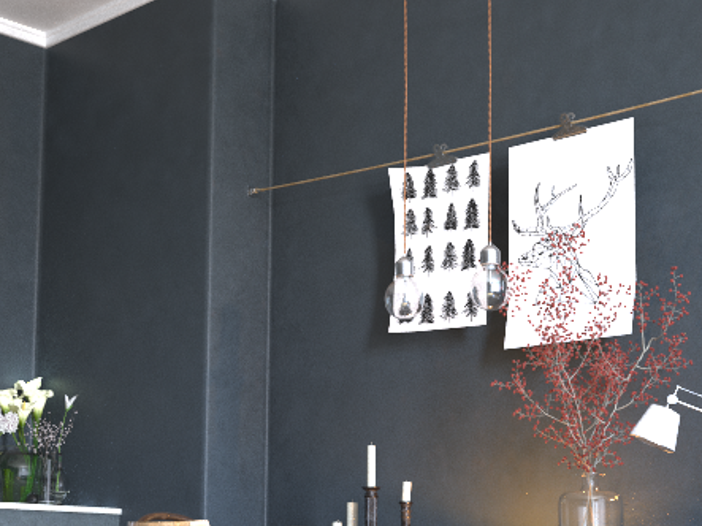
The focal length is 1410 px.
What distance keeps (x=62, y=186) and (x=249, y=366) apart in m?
1.27

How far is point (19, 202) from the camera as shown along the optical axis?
5883 mm

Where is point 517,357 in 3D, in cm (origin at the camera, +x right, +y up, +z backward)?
(53, -30, -445)

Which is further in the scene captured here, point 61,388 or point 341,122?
point 61,388

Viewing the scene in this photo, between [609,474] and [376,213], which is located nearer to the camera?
[609,474]

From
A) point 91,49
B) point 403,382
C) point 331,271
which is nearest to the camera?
point 403,382

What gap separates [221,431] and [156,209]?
92 cm

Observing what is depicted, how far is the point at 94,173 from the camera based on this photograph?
5716 mm

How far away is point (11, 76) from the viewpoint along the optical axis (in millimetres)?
5959

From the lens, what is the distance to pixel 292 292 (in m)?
5.23

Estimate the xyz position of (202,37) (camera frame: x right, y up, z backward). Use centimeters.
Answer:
(-56, 83, -536)

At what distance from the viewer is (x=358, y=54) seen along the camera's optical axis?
5.19m

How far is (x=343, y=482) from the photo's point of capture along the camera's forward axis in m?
4.88

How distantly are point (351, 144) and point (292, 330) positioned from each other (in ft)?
2.32

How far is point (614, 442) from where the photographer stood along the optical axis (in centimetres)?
415

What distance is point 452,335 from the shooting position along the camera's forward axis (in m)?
4.65

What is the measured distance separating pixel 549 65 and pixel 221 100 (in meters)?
1.32

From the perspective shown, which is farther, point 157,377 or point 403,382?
point 157,377

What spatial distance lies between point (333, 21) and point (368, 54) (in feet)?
0.82

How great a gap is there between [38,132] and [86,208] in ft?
1.66

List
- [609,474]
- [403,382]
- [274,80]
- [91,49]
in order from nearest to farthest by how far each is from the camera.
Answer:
[609,474], [403,382], [274,80], [91,49]

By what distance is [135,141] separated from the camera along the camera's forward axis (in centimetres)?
555

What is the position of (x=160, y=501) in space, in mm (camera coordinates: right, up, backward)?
(-699, -874, -5094)
